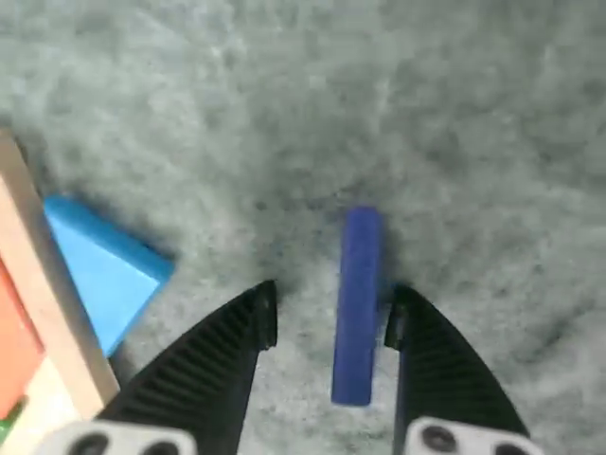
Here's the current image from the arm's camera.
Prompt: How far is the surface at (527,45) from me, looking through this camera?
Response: 9.1 cm

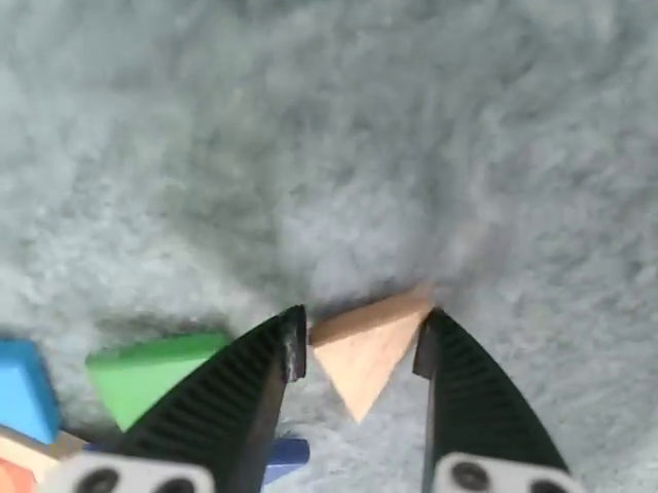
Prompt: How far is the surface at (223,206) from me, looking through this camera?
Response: 10.1 cm

